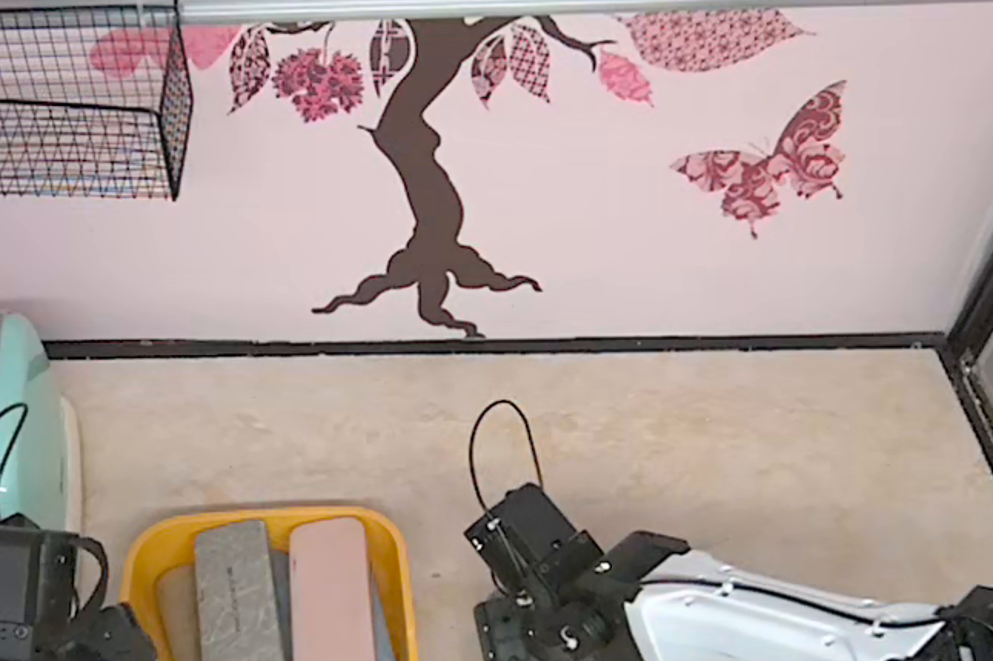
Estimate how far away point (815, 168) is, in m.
1.141
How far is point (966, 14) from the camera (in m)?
1.003
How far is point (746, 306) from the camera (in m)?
1.243
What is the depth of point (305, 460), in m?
1.140
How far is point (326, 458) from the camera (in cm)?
113.6
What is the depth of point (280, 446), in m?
1.147
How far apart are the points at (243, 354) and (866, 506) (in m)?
0.677
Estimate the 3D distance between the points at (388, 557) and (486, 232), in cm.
39.8
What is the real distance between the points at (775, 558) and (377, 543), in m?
0.385
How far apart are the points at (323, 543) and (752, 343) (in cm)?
55.3
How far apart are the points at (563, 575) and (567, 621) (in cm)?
5.5
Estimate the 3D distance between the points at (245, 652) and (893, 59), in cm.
81.0
